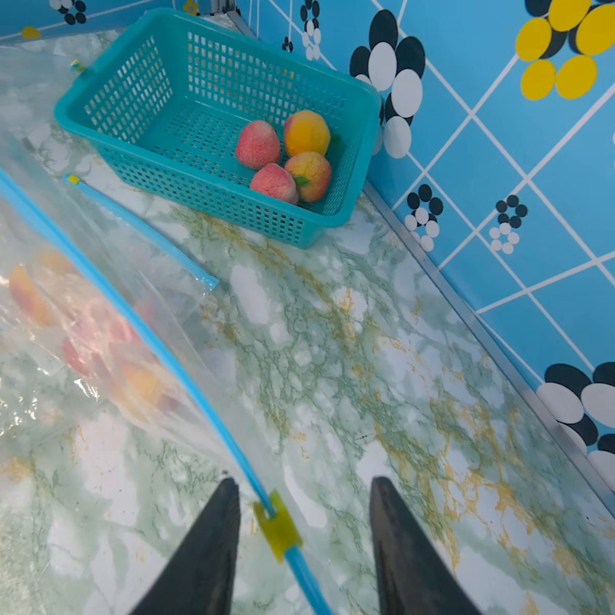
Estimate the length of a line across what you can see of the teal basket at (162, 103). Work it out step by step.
Real size ≈ 36.2 cm
Opposite edges: (85, 70), (364, 178)
Size in the image = √((364 - 85)² + (178 - 70)²) = 299 px
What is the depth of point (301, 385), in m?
0.407
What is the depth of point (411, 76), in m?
0.443
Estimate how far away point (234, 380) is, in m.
0.395
